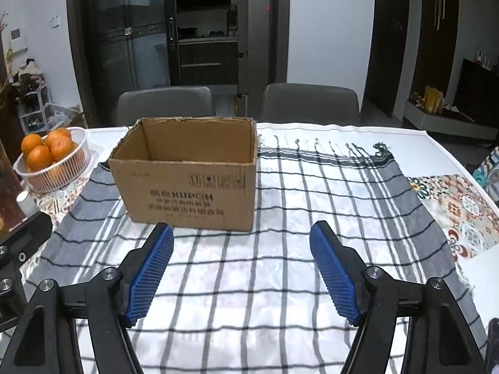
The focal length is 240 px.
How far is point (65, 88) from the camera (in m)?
1.431
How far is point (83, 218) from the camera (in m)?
0.411
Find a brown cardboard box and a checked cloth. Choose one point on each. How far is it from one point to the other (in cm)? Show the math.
Brown cardboard box: at (178, 171), depth ≈ 32.6 cm
Checked cloth: at (242, 319), depth ≈ 27.2 cm
Difference across the image ≈ 21.9 cm
Depth difference = 32.6 - 27.2 = 5.4 cm
Total distance = √(difference across the image² + depth difference²) = √(21.9² + 5.4²) = 22.6 cm
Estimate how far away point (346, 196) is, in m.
0.471
